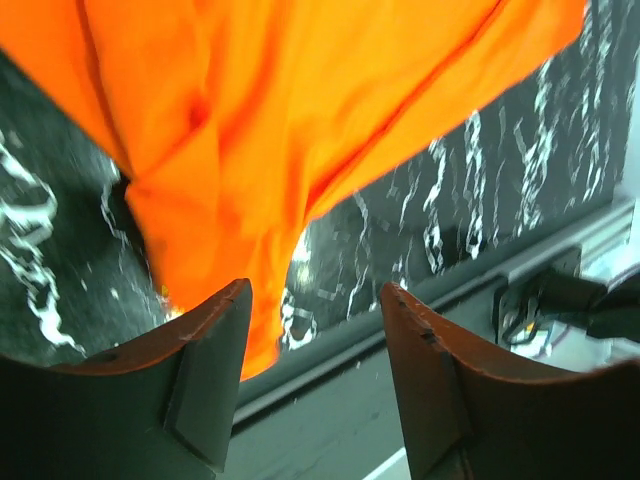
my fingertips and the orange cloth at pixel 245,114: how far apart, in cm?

12.1

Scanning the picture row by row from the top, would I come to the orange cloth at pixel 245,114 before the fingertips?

yes

